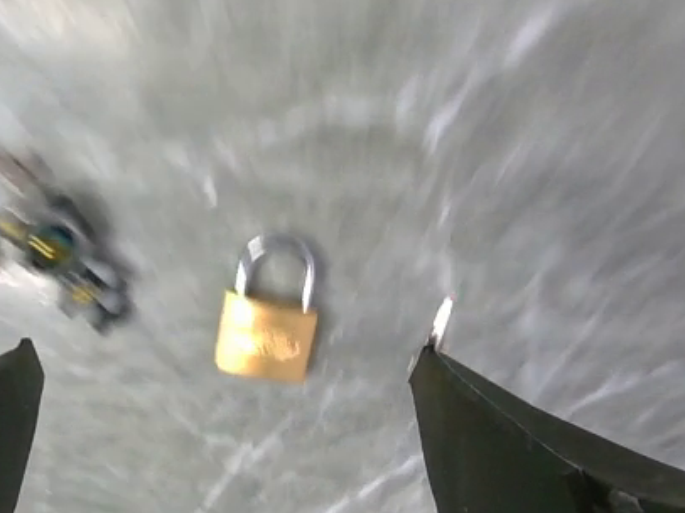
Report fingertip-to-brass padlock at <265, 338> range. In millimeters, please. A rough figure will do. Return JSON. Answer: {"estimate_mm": 115}
